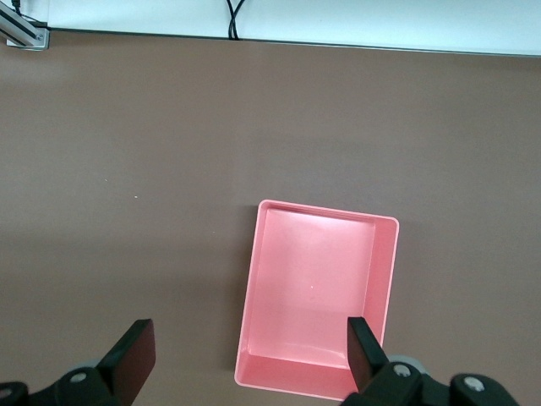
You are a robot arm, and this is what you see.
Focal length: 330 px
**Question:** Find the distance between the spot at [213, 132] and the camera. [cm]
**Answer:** I'd estimate 65.9 centimeters.

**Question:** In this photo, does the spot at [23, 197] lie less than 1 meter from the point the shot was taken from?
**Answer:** Yep

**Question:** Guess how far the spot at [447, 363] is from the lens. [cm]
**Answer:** Roughly 64.0 centimeters.

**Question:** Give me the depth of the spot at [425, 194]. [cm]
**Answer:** Roughly 64.6 centimeters from the viewpoint.

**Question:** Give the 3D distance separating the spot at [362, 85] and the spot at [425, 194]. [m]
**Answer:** roughly 0.253 meters

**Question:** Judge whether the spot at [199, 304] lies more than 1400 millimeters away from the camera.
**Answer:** Nope

